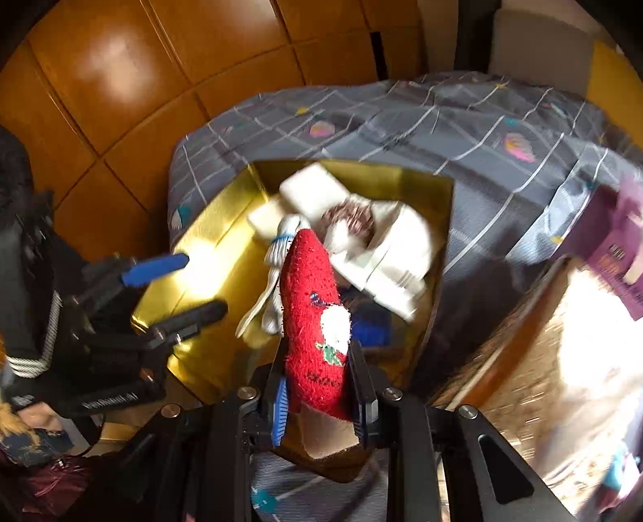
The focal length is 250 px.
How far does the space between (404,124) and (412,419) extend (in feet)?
1.477

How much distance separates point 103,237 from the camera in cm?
70.2

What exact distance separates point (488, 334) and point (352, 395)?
6.69 inches

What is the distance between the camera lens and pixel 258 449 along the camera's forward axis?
60 millimetres

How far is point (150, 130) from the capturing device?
61.7 cm

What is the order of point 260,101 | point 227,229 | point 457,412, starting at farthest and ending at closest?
point 260,101
point 227,229
point 457,412

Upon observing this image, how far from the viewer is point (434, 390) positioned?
16.9cm

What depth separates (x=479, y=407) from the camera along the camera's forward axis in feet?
0.252

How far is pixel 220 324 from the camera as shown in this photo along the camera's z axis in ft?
0.836

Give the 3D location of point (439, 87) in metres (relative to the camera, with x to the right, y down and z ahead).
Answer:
(0.269, -0.405, 0.429)

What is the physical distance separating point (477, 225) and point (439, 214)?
4.6cm

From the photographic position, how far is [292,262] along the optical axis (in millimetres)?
122

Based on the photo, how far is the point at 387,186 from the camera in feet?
0.902

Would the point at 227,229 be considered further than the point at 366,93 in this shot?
No

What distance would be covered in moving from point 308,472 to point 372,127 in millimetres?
487

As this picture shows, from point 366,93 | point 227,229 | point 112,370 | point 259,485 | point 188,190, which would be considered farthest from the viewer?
point 366,93

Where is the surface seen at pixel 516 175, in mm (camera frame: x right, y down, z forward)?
(287, -132, 274)

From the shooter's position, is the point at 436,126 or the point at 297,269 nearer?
the point at 297,269

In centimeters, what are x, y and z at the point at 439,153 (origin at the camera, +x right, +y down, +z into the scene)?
(17.8, -16.7, 32.8)

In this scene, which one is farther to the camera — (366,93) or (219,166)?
(366,93)

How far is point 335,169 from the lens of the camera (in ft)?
0.961

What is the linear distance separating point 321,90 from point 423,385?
2.508 feet

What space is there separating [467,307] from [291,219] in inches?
7.22
